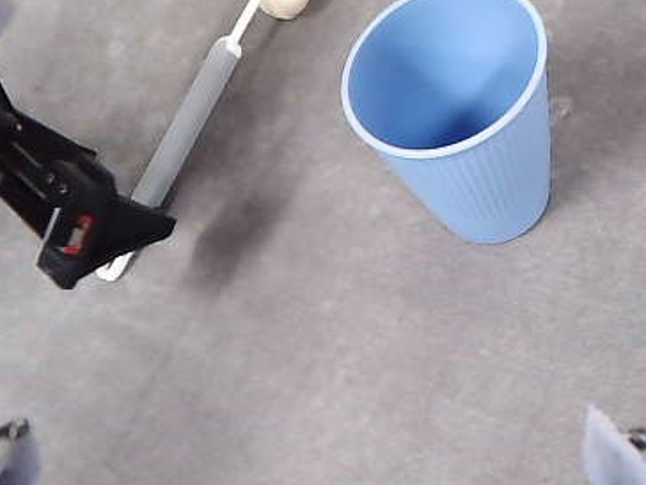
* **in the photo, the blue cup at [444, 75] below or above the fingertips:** Above
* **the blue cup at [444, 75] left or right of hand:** Right
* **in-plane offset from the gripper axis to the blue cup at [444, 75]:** 0.06 metres to the right, then 0.03 metres up
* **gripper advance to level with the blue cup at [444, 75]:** 0.26 metres
